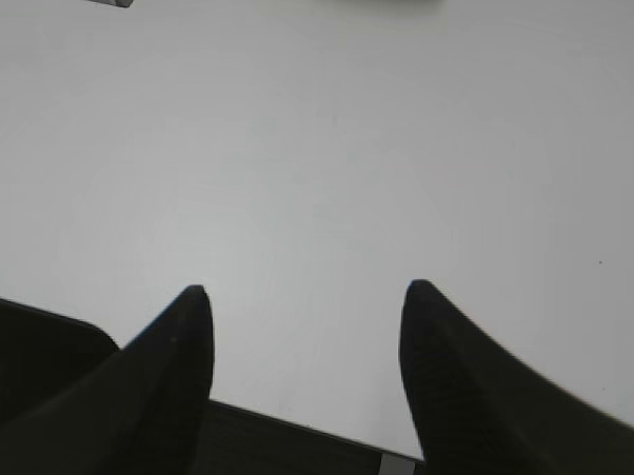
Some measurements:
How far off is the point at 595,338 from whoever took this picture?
about 34.4cm
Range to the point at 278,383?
about 32.2cm
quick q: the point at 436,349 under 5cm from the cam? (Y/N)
N
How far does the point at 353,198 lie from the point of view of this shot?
about 38.3cm
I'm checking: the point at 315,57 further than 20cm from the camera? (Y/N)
Y
